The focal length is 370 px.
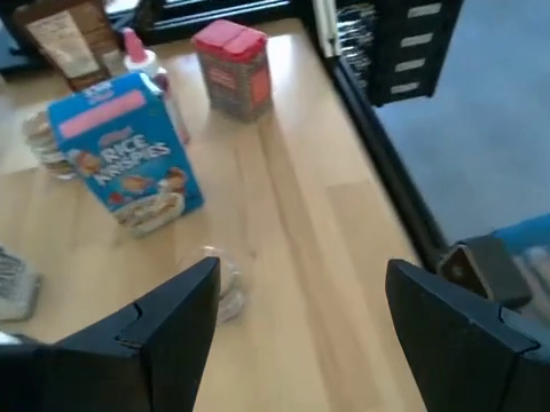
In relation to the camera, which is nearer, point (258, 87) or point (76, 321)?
point (76, 321)

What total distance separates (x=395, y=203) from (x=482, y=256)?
4.33 inches

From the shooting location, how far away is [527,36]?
1.83 metres

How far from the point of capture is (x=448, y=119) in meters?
1.53

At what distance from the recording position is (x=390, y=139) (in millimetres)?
372

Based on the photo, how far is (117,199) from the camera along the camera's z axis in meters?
0.28

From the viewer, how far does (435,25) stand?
56.3 cm

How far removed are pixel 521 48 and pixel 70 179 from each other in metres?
2.10

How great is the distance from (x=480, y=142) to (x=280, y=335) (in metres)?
1.46

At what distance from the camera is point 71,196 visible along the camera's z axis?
0.36 metres

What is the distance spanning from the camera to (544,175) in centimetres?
133.2

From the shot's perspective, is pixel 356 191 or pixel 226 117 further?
pixel 226 117

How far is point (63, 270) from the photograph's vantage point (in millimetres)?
315

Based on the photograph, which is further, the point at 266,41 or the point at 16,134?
the point at 16,134

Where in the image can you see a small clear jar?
[226, 284]

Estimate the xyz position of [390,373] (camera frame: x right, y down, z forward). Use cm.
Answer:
(7.8, 11.4, 25.1)

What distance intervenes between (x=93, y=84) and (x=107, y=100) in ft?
0.69

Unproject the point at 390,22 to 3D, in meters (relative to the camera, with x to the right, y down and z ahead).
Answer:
(0.168, -0.270, 0.547)
